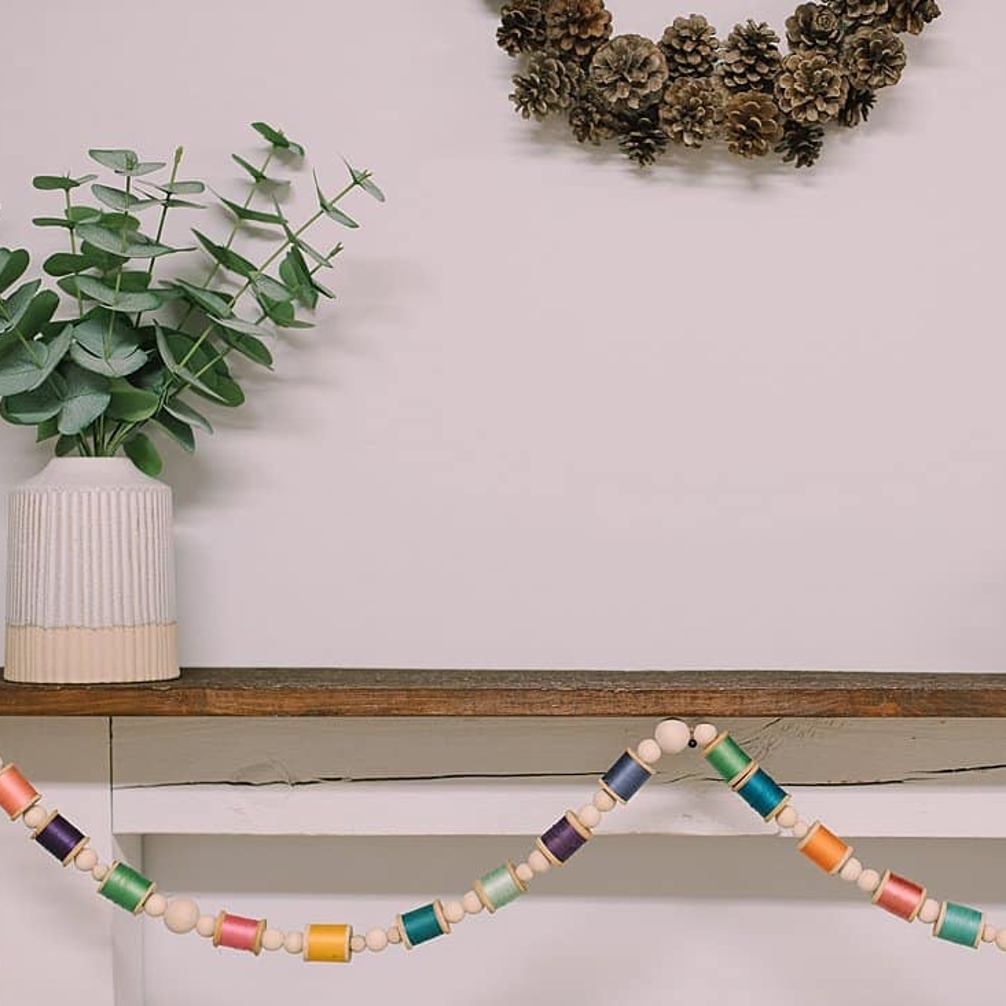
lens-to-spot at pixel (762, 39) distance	1.49 m.
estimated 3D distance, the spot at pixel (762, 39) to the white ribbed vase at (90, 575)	0.55 m.
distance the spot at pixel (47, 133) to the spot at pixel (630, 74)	0.40 m.
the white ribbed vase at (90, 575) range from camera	1.41 m.
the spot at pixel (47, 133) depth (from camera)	1.54 m.
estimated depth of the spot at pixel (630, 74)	1.48 m.
